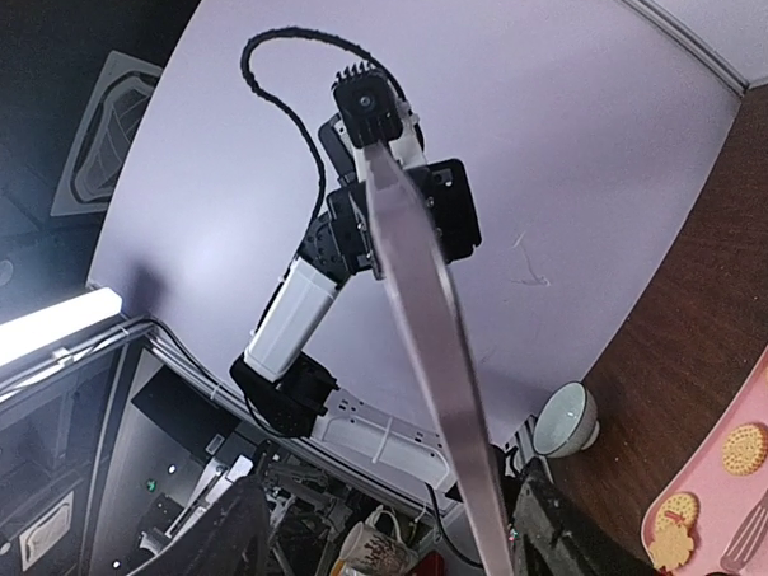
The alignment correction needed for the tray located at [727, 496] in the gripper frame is 29.7 cm to the right and 19.6 cm down.
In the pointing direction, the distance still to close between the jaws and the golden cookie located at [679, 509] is 11.6 cm.
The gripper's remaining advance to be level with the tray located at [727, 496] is 9.1 cm.
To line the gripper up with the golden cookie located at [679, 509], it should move 27.5 cm to the right and 23.7 cm down.
